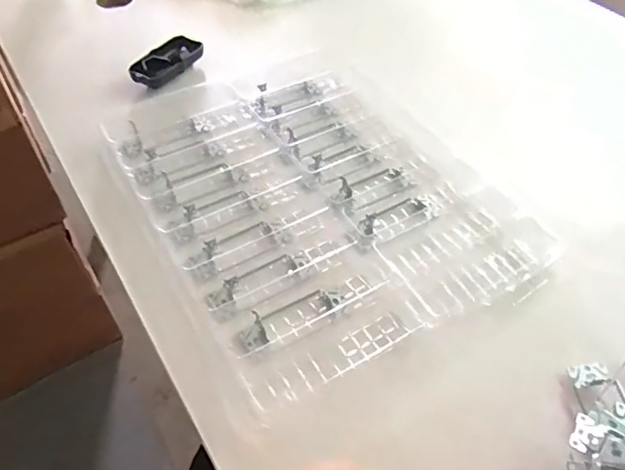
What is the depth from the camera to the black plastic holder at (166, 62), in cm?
69.8
